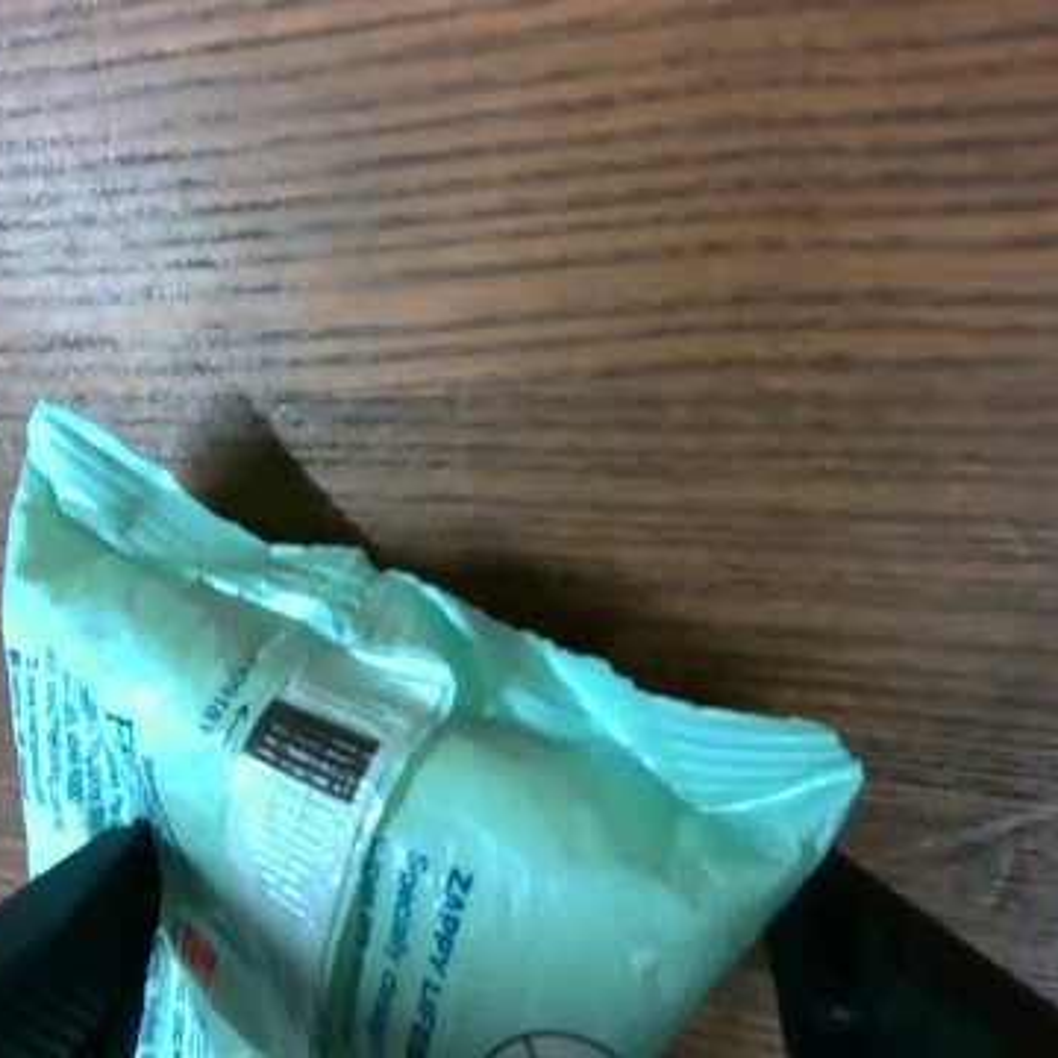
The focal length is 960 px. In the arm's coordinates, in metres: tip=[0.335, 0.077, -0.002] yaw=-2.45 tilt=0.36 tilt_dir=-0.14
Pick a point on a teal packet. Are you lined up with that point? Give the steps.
Teal packet: at (489, 847)
Where the gripper would land: (462, 876)
Gap right in the image: about 0.007 m
Gap up in the image: about 0.013 m
Image right, in the arm's axes = (cos(yaw), sin(yaw)) = (cos(-2.45), sin(-2.45)) = (-0.770, -0.638)
Image up, in the arm's axes = (-sin(yaw), cos(yaw)) = (0.638, -0.770)
Move = gap right * image right + gap up * image up = 0.007 * (-0.770, -0.638) + 0.013 * (0.638, -0.770) = (0.003, -0.014) m
Target = tip + move = (0.335, 0.077) + (0.003, -0.014) = (0.338, 0.063) m
Length of the move = sqrt(0.003^2 + (-0.014)^2) = 0.014 m
Lined up (within 0.02 m)? 0.014 < 0.02, so yes
